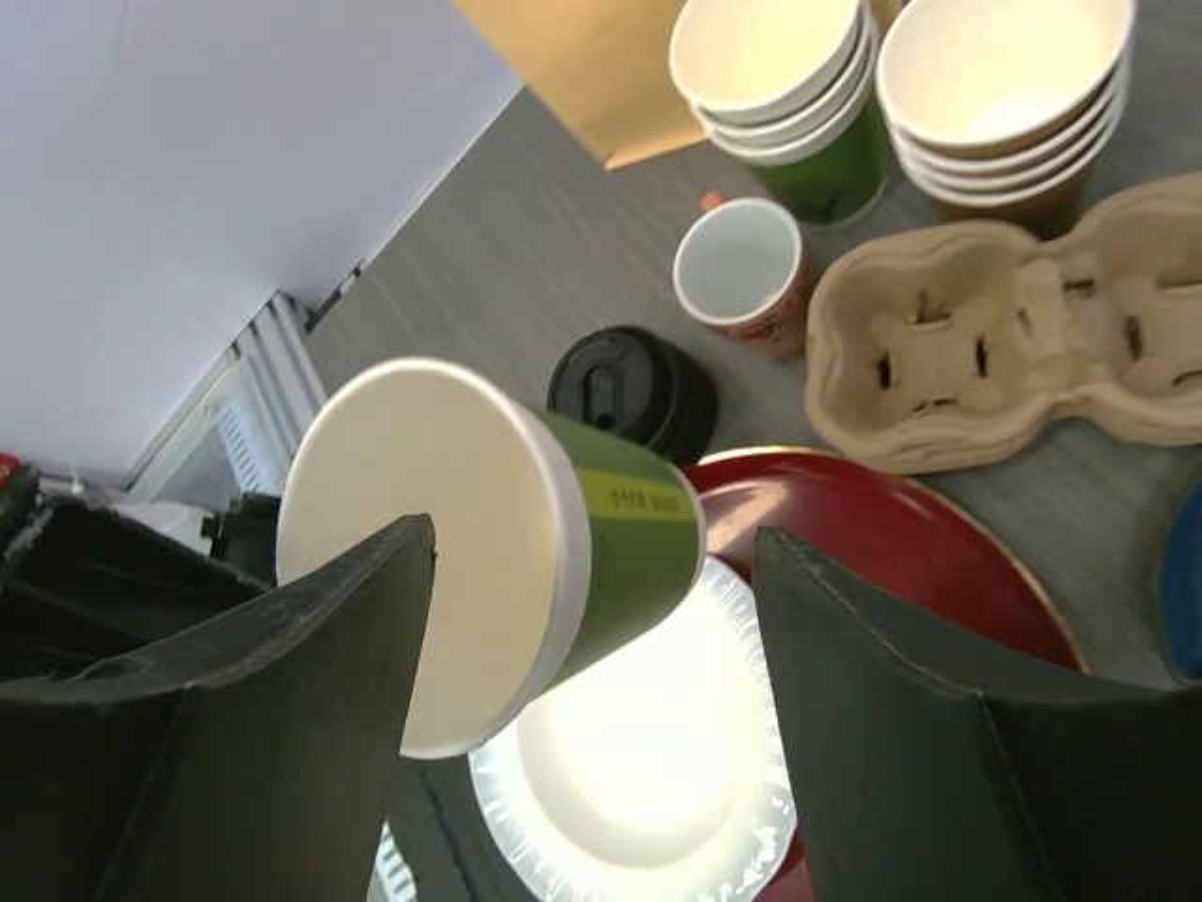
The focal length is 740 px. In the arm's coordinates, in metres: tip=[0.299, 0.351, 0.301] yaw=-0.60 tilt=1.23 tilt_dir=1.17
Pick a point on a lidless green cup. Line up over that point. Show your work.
Lidless green cup: at (570, 534)
Where the gripper would land: (590, 538)
Error right in the image ~ -0.002 m
Error up in the image ~ 0.000 m
Image right, in the arm's axes = (cos(yaw), sin(yaw)) = (cos(-0.60), sin(-0.60)) = (0.825, -0.565)
Image up, in the arm's axes = (-sin(yaw), cos(yaw)) = (0.565, 0.825)
Move = error right * image right + error up * image up = -0.002 * (0.825, -0.565) + 0.000 * (0.565, 0.825) = (-0.002, 0.001) m
Target = tip + move = (0.299, 0.351) + (-0.002, 0.001) = (0.297, 0.352) m
Length of the move = sqrt((-0.002)**2 + 0.001**2) = 0.002 m
Lined up before moving (within 0.02 m)? 0.002 < 0.02, so yes
